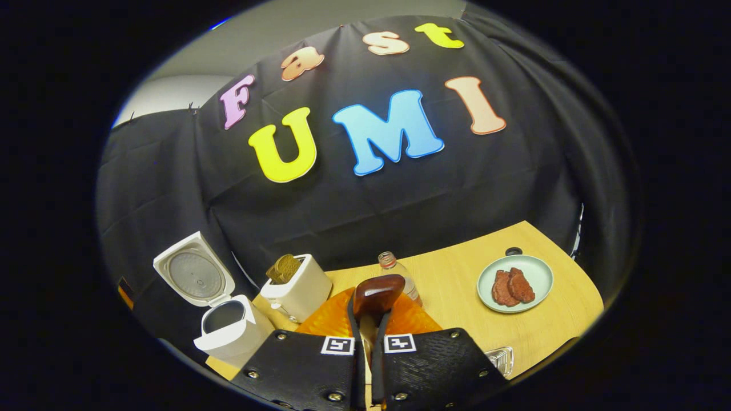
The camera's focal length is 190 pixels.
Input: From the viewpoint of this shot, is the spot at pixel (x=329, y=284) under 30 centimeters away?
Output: No
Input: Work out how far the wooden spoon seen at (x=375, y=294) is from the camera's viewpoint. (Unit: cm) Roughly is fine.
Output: 9 centimeters
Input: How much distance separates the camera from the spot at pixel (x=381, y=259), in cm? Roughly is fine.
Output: 32 centimeters
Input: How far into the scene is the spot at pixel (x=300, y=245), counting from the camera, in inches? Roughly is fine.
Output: 30 inches
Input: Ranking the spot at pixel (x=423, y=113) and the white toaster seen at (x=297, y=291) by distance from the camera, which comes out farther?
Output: The spot at pixel (x=423, y=113)
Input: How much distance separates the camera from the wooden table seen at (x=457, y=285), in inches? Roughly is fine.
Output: 16 inches
